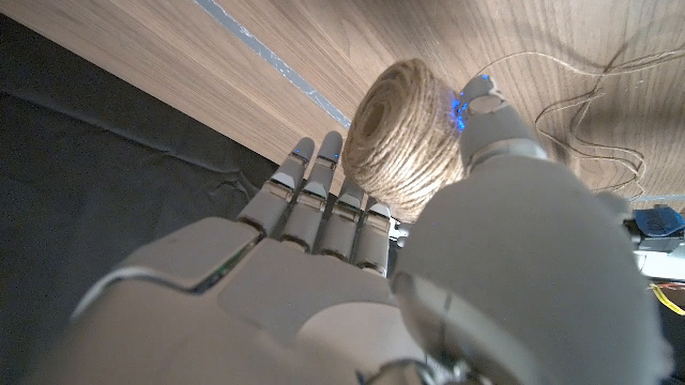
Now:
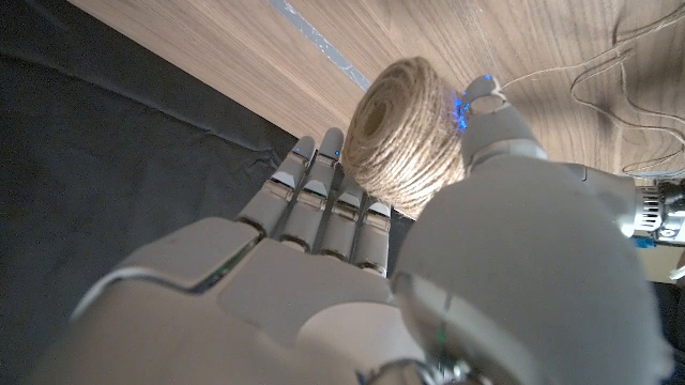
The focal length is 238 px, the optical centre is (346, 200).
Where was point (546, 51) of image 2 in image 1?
[503, 85]
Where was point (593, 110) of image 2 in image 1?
[551, 141]
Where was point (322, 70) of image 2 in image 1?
[286, 93]
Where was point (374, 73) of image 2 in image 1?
[338, 98]
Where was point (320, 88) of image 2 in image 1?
[285, 110]
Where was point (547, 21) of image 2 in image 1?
[502, 57]
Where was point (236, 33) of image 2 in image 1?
[191, 53]
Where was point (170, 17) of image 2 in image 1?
[117, 33]
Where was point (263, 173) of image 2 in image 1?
[228, 196]
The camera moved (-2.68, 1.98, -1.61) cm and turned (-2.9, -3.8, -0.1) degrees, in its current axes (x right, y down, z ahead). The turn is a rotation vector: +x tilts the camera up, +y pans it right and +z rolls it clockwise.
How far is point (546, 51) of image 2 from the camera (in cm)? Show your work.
In image 1: (503, 85)
Lens distortion: small, but non-square pixels can throw off triangulation
Depth ≈ 24.4 cm
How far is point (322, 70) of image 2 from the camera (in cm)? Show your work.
In image 1: (286, 93)
Lens distortion: small, but non-square pixels can throw off triangulation
Depth ≈ 34.3 cm
